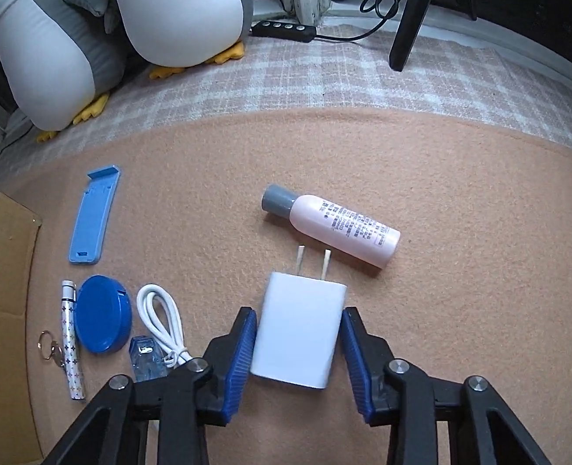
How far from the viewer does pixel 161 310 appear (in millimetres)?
139

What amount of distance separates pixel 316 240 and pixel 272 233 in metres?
0.02

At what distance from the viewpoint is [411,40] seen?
0.539ft

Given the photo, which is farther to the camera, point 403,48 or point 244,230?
point 403,48

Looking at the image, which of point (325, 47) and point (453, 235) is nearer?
point (453, 235)

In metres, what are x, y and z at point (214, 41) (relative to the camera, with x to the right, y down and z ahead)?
(-0.066, -0.171, 0.191)

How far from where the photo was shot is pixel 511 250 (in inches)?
4.81

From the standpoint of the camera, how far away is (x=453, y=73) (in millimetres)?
184

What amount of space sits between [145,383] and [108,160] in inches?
7.80

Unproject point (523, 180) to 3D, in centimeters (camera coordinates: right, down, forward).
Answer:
(17.1, -4.1, 13.7)

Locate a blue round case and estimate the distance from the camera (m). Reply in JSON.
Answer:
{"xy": [102, 313], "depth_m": 0.130}

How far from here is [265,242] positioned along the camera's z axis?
0.474 ft

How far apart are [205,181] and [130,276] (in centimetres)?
7.7

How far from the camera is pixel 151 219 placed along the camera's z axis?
161mm

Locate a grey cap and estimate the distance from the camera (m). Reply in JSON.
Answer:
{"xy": [278, 201], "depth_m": 0.135}

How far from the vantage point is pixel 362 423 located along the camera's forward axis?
0.342ft

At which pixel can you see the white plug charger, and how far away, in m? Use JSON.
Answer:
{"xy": [298, 330], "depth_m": 0.105}

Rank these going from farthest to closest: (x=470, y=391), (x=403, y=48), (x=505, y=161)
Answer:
1. (x=403, y=48)
2. (x=505, y=161)
3. (x=470, y=391)

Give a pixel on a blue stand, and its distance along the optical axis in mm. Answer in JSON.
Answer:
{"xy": [95, 215], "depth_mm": 167}

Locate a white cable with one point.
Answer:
(163, 322)

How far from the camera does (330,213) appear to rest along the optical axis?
0.410ft

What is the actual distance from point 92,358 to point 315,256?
0.16 metres
